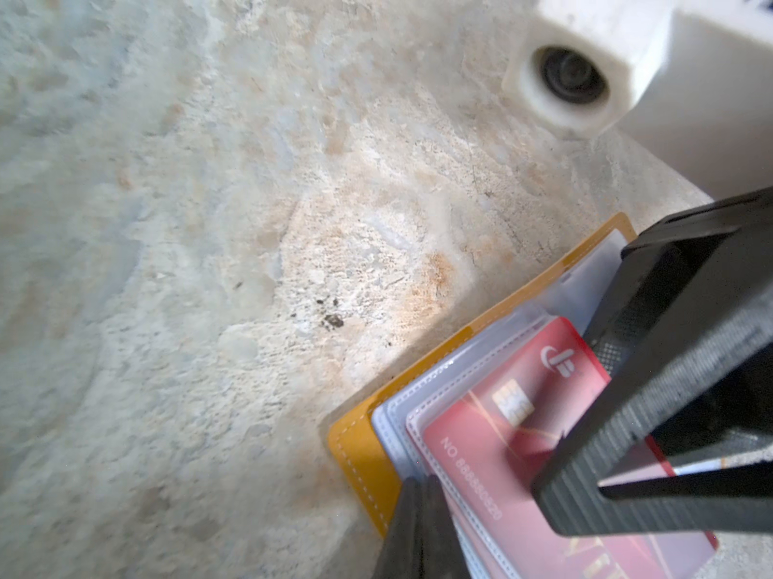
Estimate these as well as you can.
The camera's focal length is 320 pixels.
up/down move to align with the red credit card near <499, 476> (tool frame) - 0.9 centimetres up
sideways offset of the red credit card near <499, 476> from fingertips - 2.3 centimetres right
